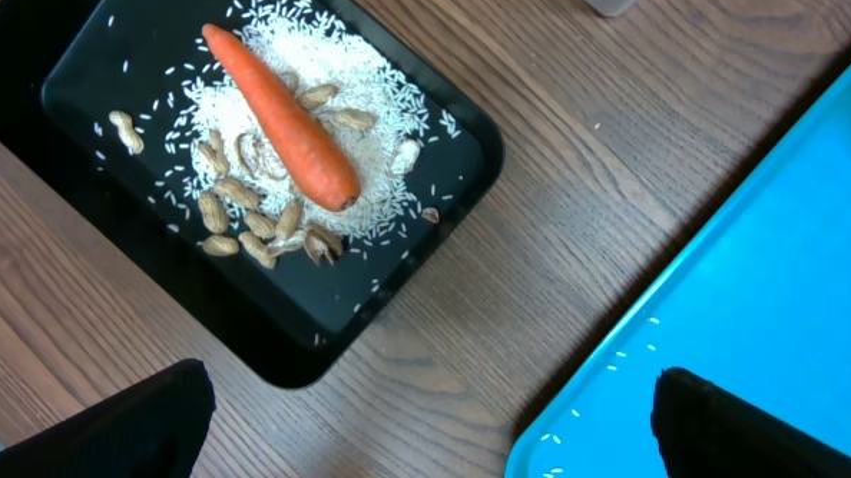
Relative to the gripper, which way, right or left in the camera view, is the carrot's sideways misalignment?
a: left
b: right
a
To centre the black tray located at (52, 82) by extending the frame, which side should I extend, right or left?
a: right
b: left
b
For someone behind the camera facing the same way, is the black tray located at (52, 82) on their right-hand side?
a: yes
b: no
b
